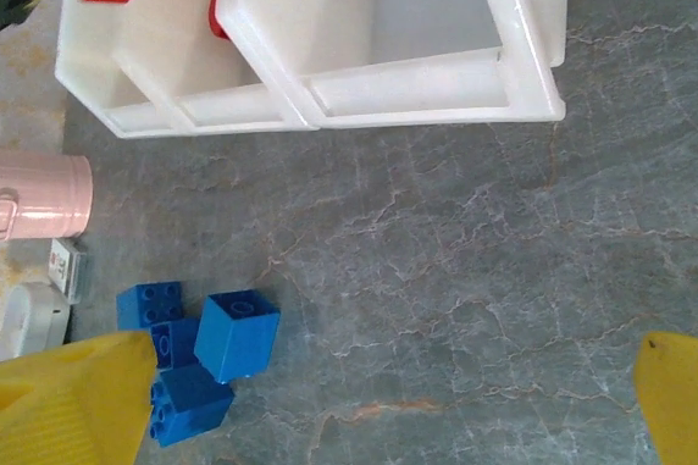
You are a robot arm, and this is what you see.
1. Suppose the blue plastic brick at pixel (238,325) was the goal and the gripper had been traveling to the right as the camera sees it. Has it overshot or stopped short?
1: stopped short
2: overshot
2: overshot
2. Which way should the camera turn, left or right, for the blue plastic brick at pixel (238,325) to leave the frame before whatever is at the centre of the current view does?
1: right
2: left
1: right
